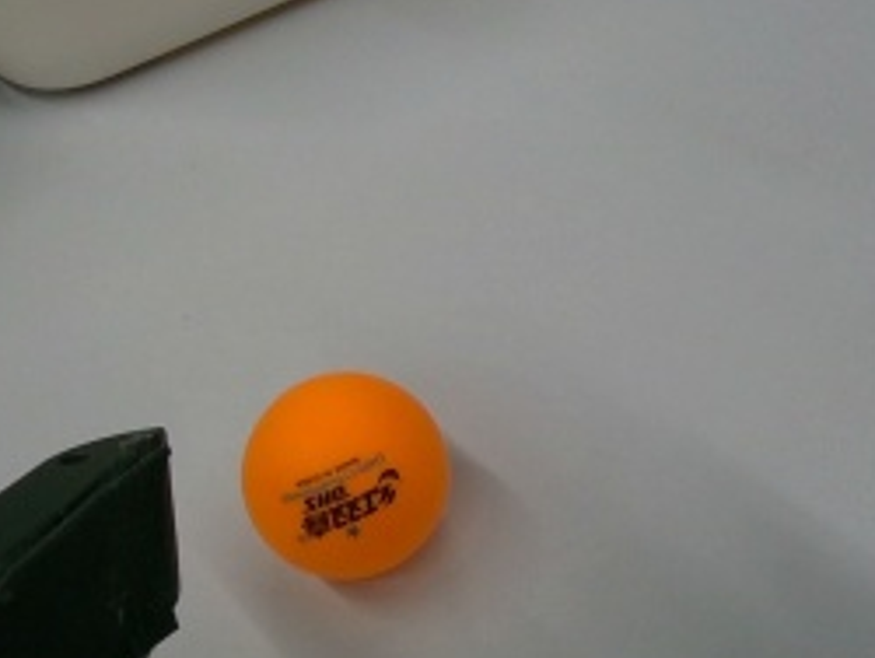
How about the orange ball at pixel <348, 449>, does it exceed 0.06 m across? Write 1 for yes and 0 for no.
0
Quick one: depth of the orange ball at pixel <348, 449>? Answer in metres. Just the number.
0.132
